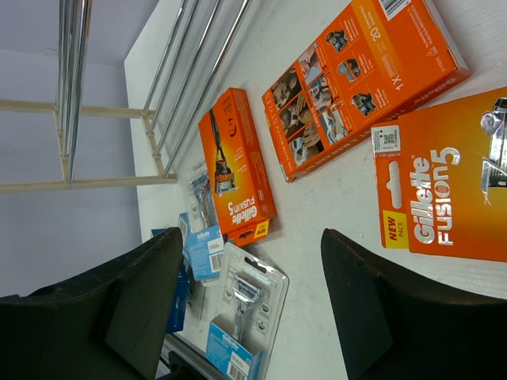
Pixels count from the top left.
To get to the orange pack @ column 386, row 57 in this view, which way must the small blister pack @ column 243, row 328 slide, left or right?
right
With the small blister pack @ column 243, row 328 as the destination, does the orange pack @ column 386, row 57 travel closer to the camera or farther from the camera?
farther
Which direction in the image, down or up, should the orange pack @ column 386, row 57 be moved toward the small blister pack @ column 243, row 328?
down
